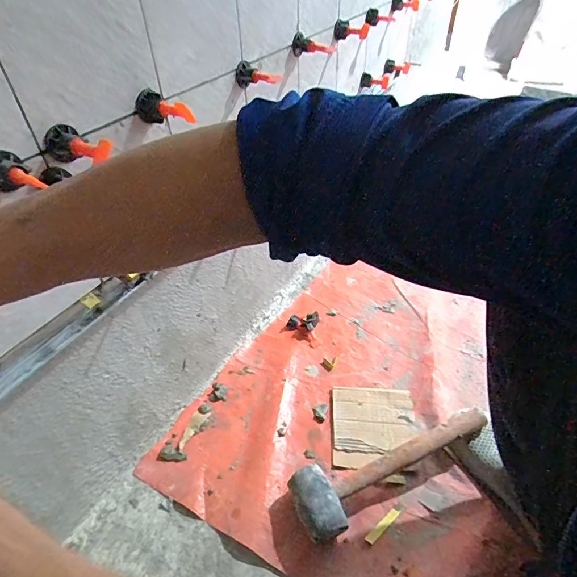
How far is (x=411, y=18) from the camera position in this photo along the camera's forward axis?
1006 mm

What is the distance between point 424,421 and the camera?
71.4 cm

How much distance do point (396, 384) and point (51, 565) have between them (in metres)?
0.645

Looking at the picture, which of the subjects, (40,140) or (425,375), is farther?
(425,375)

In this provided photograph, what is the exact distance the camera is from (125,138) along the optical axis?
0.414 metres

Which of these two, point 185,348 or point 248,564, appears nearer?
point 248,564

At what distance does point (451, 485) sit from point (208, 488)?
38.6 centimetres

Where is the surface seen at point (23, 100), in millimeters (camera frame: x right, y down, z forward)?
(-214, -152, 320)

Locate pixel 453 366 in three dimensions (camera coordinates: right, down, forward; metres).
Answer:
(0.334, 0.158, 0.801)

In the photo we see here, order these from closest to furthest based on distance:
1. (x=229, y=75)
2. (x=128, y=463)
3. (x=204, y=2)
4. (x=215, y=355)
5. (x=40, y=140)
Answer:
(x=40, y=140) < (x=204, y=2) < (x=229, y=75) < (x=128, y=463) < (x=215, y=355)

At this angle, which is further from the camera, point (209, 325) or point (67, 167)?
point (209, 325)

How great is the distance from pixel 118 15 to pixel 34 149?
148 millimetres

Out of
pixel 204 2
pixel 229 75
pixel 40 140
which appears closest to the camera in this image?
pixel 40 140

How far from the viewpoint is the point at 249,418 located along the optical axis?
72.2 cm

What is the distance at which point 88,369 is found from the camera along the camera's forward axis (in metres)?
0.501

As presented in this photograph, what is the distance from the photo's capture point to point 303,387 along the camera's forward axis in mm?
767

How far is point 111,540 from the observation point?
58.4 centimetres

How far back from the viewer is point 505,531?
0.559 metres

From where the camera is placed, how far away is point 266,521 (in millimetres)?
596

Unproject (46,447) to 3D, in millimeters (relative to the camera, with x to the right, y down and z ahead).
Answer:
(-296, 194, 485)

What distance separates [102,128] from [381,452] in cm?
61.9

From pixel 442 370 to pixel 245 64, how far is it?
2.101 ft

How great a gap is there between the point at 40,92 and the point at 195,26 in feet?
0.657
